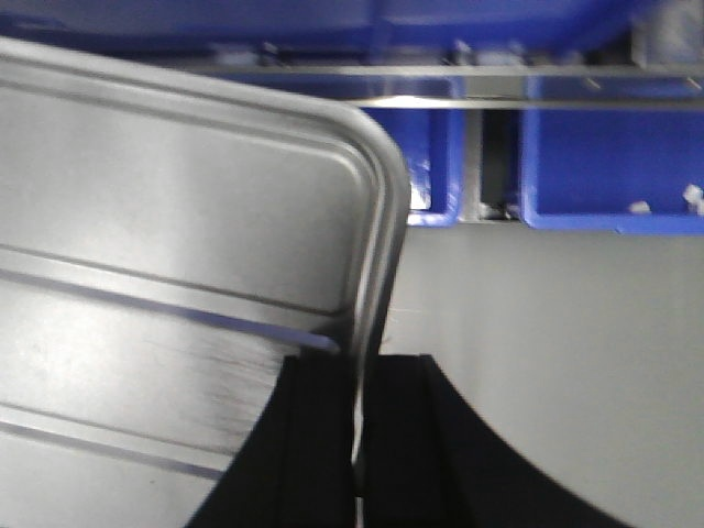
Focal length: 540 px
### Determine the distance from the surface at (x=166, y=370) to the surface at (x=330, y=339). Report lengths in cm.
4.3 centimeters

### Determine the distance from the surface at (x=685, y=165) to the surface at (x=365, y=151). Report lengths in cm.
86.8 centimeters

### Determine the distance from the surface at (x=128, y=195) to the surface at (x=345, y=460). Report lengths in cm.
7.8 centimeters

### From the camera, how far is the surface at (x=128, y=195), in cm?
12.4 centimeters

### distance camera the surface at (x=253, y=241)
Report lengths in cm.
12.2 centimeters

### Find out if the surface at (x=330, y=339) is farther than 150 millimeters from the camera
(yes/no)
no

